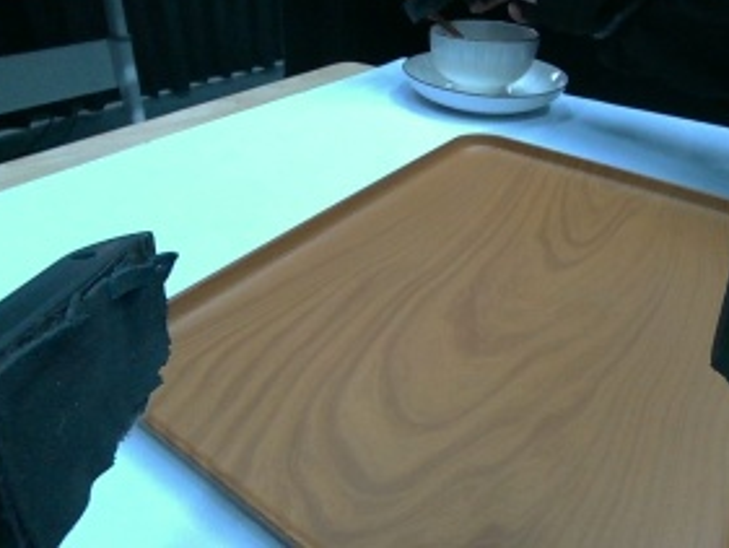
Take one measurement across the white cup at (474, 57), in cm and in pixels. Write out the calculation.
Physical span ≈ 10.5 cm
Opposite edges: (431, 57), (533, 57)
Span in pixels = 533 - 431 = 102 px
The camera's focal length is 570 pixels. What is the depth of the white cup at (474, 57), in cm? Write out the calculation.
Depth = focal length · physical span / span in pixels = 570 · 10.5 / 102 = 58.7 cm
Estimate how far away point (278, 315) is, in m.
0.298
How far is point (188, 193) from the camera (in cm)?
41.7
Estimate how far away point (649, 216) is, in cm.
40.6
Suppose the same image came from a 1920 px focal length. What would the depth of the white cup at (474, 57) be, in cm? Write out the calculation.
Depth = focal length · physical span / span in pixels = 1920 · 10.5 / 102 = 197.6 cm
